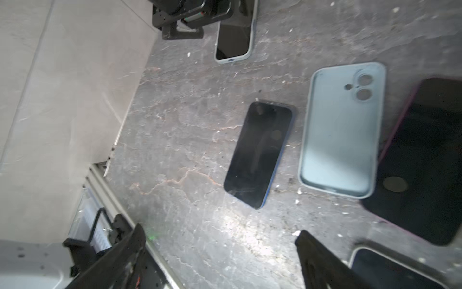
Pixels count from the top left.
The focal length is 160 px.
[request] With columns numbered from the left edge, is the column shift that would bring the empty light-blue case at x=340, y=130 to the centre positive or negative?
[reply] negative
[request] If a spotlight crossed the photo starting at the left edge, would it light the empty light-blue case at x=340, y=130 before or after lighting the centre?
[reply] after
